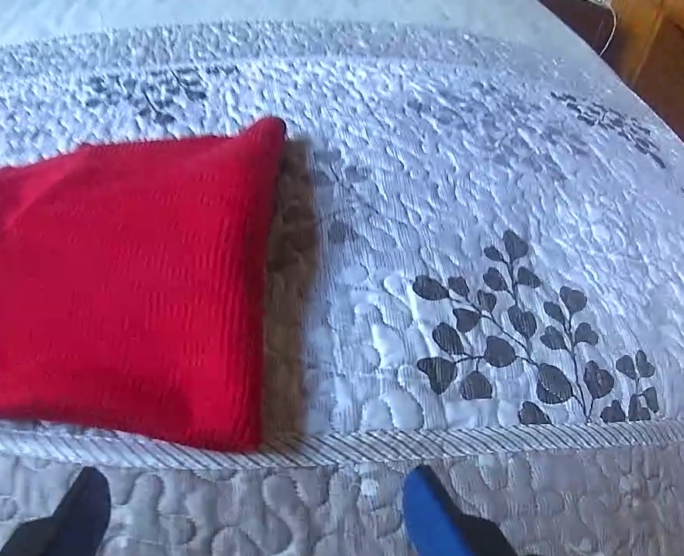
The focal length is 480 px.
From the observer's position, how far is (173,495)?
0.21 m

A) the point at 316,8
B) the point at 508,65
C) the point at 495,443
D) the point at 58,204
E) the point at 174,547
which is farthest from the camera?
the point at 316,8

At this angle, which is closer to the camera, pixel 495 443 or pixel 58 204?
pixel 495 443

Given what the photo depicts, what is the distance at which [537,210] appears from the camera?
38.9 centimetres

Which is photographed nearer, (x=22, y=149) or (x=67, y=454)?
(x=67, y=454)

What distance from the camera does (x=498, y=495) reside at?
0.23m

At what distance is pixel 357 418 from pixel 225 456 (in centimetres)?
7.3

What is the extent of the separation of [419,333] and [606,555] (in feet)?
0.59

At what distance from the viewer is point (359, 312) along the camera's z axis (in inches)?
11.46

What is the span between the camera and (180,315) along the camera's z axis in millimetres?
241

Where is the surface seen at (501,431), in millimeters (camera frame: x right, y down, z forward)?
(95, 84, 255)

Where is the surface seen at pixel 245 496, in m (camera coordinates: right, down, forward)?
(-0.046, 0.107, 0.213)

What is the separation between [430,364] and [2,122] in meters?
0.53

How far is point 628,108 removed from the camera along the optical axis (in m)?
0.62

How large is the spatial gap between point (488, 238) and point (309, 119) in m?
0.21

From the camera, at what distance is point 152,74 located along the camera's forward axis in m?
0.52

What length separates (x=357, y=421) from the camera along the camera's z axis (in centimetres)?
24.7

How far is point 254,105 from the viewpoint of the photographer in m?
0.48

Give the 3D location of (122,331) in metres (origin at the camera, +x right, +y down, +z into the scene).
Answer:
(-0.119, 0.027, 0.239)

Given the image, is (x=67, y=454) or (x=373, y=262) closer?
(x=67, y=454)

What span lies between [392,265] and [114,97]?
1.291 feet

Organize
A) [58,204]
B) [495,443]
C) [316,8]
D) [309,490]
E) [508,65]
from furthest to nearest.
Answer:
[316,8] > [508,65] > [58,204] > [495,443] > [309,490]

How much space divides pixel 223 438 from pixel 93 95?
1.544 feet
